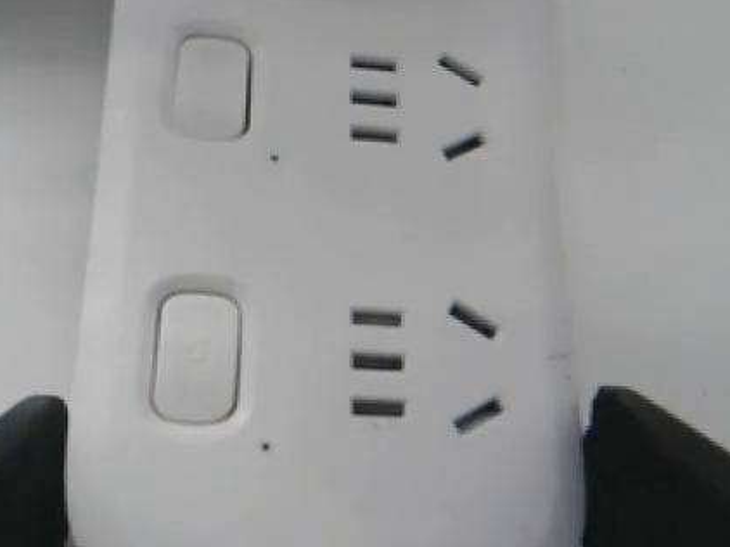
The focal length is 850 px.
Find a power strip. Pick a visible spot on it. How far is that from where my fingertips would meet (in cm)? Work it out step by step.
Where the fingertips would meet: at (330, 487), depth ≈ 12.0 cm
Power strip: at (327, 424), depth ≈ 11.5 cm
Ahead = object depth − fingertip depth = 11.5 − 12.0 = -0.5 cm
Right of the fingertips ≈ 0.0 cm
Down from the fingertips ≈ -1.0 cm
Distance = √(ahead² + right² + down²) = √((-0.5)² + 0.0² + (-1.0)²) = 1.1 cm
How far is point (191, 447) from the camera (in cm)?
11.2
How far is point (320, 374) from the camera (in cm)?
11.7
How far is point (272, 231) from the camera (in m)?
0.124
